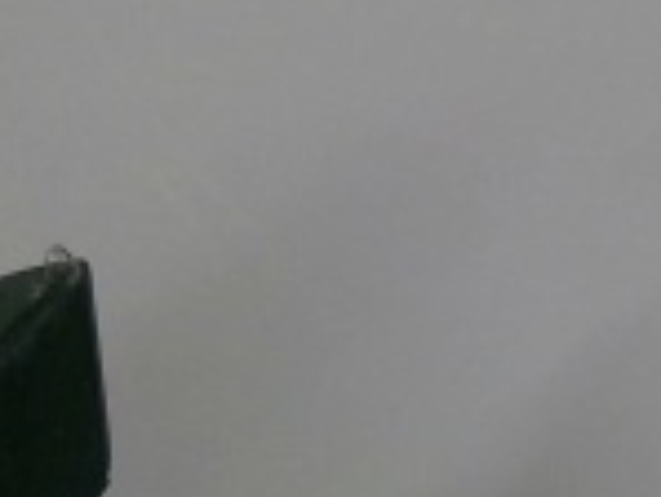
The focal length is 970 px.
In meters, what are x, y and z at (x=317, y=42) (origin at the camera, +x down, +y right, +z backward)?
(-0.051, -0.003, -0.240)

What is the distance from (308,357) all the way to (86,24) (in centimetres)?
12.4

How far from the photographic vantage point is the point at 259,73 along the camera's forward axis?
0.236 metres

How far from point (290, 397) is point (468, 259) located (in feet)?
0.147

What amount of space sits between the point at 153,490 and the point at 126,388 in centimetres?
2.2

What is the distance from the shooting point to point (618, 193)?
19.6cm

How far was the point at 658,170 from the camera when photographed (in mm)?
198

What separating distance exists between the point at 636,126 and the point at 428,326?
6.8cm

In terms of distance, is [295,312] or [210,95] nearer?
[295,312]

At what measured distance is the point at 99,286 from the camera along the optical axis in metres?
0.203

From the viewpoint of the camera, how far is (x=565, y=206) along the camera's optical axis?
0.645 feet

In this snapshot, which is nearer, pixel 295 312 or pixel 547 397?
pixel 547 397

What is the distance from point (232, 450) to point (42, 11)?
147 mm

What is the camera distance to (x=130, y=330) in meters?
0.195

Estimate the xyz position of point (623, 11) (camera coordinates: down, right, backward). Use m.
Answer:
(-0.059, 0.072, -0.231)

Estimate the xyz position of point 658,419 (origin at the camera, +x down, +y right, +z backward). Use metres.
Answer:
(0.030, 0.058, -0.164)

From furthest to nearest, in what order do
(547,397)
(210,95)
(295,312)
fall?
(210,95), (295,312), (547,397)

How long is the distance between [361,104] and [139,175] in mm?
53

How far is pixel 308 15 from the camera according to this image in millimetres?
247

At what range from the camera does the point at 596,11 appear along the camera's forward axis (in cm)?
23.2

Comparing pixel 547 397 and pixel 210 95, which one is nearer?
pixel 547 397

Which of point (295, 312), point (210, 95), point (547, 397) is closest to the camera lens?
point (547, 397)

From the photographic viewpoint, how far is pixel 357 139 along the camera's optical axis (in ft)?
0.714
